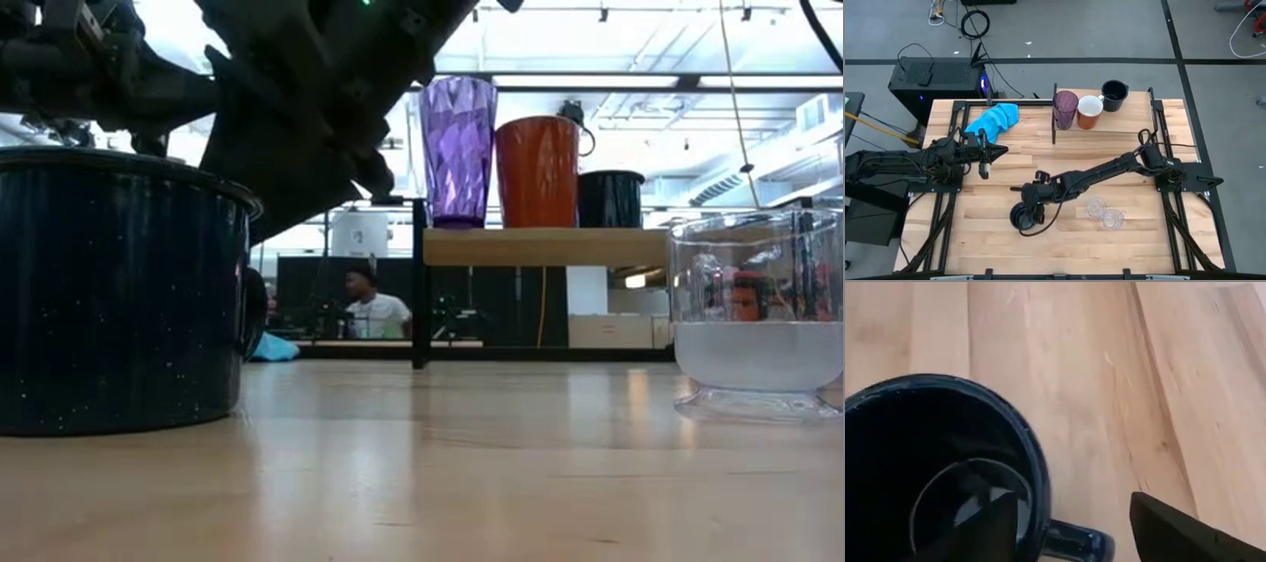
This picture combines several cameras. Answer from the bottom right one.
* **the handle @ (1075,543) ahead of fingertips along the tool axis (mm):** 7
